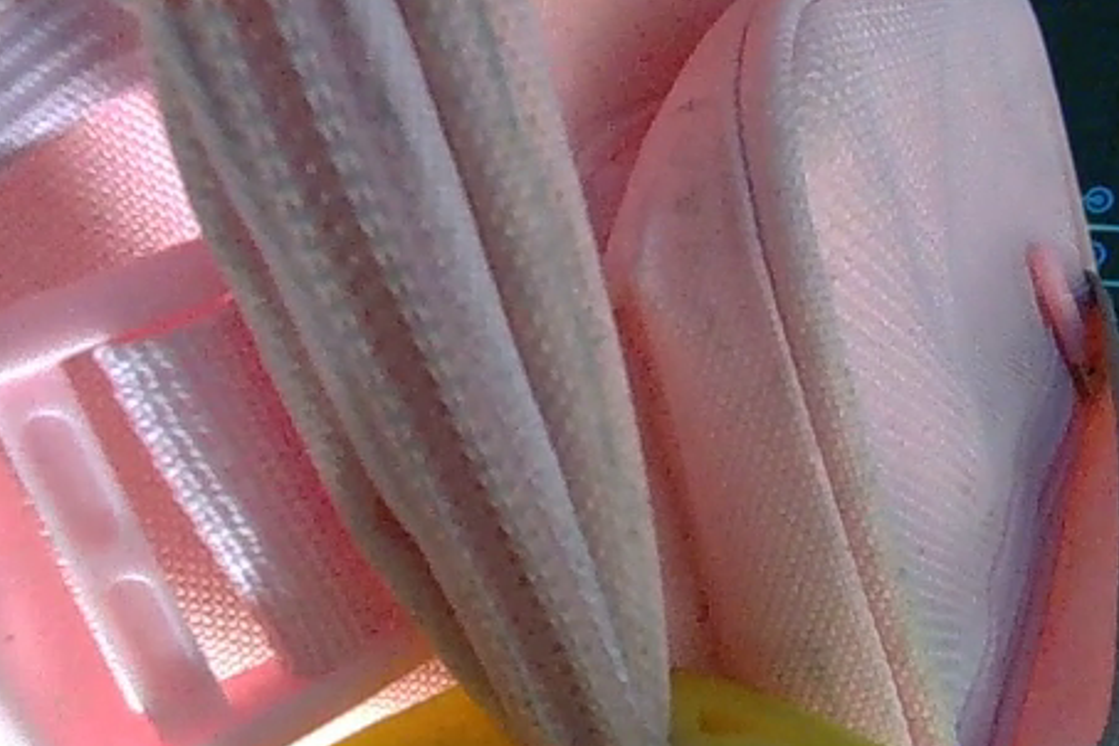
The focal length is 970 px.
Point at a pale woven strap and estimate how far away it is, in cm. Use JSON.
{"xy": [435, 319], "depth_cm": 5.7}
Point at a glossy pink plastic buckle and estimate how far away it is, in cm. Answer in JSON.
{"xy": [16, 566], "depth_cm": 8.1}
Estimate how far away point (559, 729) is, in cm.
6.4
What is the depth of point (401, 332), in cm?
5.7
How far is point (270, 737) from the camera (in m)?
0.08
